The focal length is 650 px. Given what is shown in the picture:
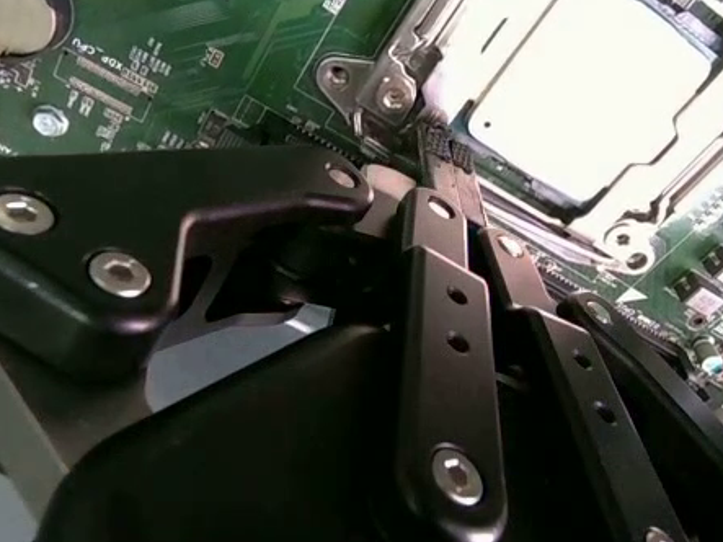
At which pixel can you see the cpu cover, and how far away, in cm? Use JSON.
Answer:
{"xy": [474, 4], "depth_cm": 12.9}

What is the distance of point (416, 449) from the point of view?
0.069 metres

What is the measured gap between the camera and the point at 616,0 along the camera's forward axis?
12.6 cm

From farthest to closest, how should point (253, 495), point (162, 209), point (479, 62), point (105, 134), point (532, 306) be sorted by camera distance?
point (105, 134) → point (479, 62) → point (532, 306) → point (162, 209) → point (253, 495)

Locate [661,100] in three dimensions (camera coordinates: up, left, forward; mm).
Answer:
(38, -66, 139)

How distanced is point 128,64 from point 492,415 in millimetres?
116

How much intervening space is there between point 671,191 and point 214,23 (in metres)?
0.114

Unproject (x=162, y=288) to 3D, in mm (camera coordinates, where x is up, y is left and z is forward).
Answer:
(-2, 23, 77)

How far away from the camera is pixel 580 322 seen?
0.405 feet

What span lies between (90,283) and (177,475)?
0.024 metres

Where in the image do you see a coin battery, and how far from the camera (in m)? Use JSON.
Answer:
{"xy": [10, 4], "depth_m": 0.134}

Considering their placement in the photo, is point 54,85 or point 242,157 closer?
point 242,157

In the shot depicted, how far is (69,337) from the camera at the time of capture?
7.1 cm

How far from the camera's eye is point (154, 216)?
8.7 cm

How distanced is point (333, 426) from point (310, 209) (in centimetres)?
4.3

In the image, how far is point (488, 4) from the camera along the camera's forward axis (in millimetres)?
129

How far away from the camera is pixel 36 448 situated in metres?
0.068

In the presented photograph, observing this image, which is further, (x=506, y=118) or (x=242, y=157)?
(x=506, y=118)

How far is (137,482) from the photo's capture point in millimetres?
62
